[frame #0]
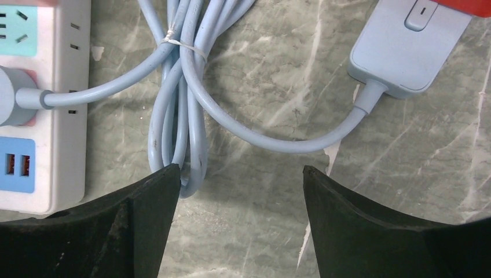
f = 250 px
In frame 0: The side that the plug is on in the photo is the right.
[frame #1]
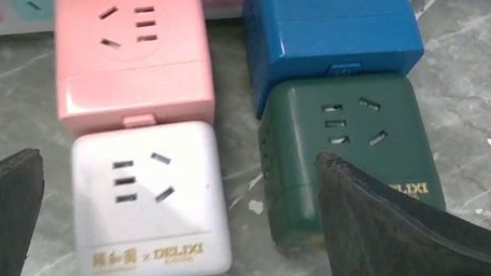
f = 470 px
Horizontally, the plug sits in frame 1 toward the left.
